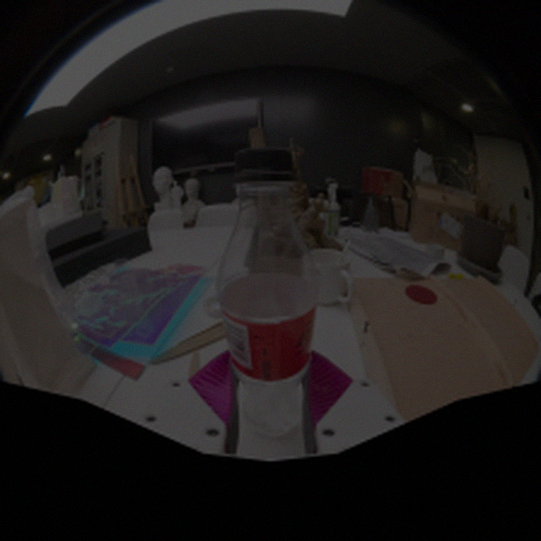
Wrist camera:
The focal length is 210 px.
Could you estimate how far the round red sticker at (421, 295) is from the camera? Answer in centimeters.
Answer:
~39.6 cm
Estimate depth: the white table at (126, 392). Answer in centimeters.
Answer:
~19.4 cm
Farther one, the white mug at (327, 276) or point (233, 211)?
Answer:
point (233, 211)
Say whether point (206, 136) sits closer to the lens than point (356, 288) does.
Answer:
nope
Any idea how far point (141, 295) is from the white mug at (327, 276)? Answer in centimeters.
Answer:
~36.6 cm
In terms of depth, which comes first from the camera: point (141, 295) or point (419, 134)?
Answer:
point (141, 295)
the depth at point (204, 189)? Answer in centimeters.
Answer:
~238.3 cm
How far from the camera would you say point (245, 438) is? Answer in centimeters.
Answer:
~16.3 cm
